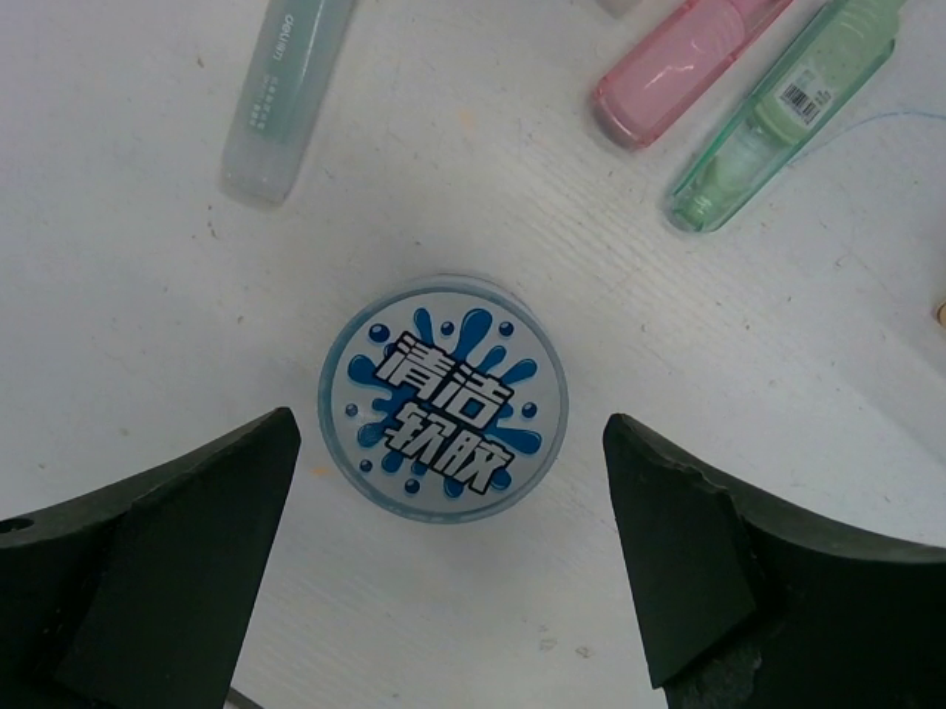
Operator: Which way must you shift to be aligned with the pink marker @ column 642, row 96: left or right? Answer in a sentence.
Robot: For alignment with the pink marker @ column 642, row 96, the direction of travel is right.
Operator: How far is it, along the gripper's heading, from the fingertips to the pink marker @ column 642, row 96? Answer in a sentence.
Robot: The along-axis distance from the fingertips to the pink marker @ column 642, row 96 works out to 10.3 centimeters.
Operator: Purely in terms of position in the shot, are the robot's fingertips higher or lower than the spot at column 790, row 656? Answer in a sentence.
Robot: The robot's fingertips are higher in the shot.
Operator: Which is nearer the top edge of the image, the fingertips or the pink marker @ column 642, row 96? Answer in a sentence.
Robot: The pink marker @ column 642, row 96 is closer to the top edge than the fingertips.
